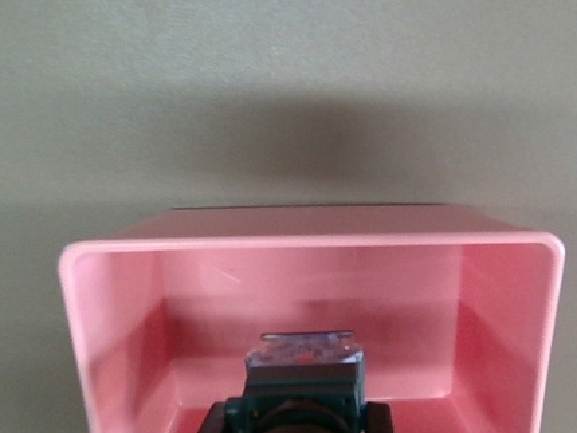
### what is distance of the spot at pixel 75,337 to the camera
15.1 centimetres

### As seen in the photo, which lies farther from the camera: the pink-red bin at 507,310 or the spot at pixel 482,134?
The spot at pixel 482,134

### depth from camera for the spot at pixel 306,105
20.6 centimetres

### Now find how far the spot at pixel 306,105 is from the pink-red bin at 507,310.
10.8 centimetres

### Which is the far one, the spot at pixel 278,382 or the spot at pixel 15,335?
The spot at pixel 15,335

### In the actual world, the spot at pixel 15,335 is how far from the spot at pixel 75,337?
9.8 centimetres

